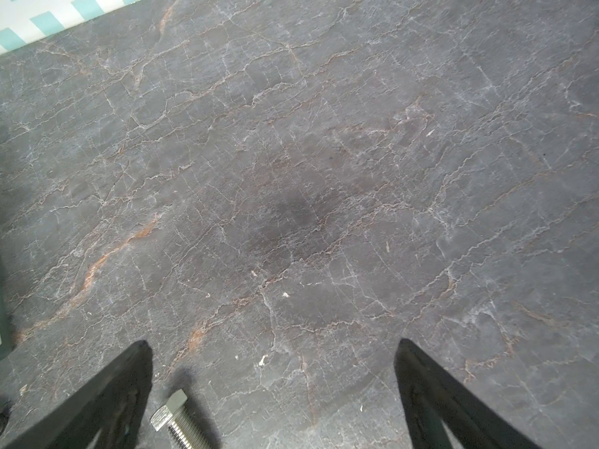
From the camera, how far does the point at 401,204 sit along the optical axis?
0.692 feet

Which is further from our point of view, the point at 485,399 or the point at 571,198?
the point at 571,198

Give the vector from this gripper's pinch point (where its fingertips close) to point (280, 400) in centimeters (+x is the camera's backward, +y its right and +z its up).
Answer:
(-8.7, -0.3, -7.0)

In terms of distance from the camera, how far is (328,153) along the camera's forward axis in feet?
0.734

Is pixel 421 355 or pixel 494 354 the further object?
pixel 494 354

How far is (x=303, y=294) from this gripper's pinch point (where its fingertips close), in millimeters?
104

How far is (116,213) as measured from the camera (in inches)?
8.65

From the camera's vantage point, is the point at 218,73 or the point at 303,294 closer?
the point at 303,294

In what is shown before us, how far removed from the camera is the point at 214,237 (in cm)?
21.1

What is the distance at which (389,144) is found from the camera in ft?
0.732

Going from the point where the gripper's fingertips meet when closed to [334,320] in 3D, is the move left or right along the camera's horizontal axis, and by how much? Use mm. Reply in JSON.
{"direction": "right", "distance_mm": 36}

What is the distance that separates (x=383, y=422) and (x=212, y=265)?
0.159m

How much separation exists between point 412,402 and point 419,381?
1.0 cm

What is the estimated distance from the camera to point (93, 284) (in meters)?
0.206

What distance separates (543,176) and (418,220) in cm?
9.8

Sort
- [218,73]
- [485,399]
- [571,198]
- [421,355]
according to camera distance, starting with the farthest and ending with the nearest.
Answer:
1. [218,73]
2. [571,198]
3. [485,399]
4. [421,355]

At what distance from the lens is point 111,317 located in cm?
19.9

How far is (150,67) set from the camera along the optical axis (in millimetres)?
256

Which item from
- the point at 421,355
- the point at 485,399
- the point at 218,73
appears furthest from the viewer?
the point at 218,73

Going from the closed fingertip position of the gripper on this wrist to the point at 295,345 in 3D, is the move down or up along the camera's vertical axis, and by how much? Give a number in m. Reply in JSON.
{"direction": "down", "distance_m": 0.037}

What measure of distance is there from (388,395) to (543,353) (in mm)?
103

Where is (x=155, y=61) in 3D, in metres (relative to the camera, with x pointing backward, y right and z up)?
(-0.257, -0.160, 0.169)

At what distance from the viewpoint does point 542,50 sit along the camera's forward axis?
237 mm

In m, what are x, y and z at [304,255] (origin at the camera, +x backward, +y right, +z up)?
(-0.205, 0.003, -0.023)

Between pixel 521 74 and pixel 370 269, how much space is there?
0.207 m

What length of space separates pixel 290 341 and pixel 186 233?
120 mm

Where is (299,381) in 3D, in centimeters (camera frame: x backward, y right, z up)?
(-18.5, -0.1, -10.5)
